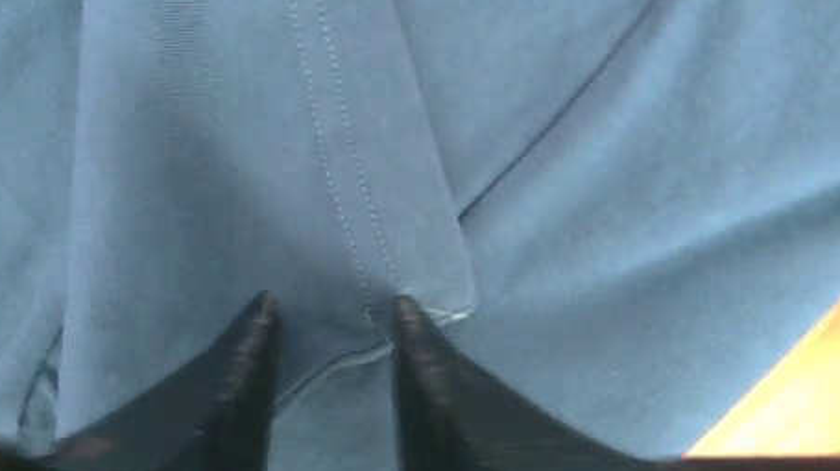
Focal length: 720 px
fingertips to the grey cloth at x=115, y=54 under 140 millimeters? (Y/N)
=> Y
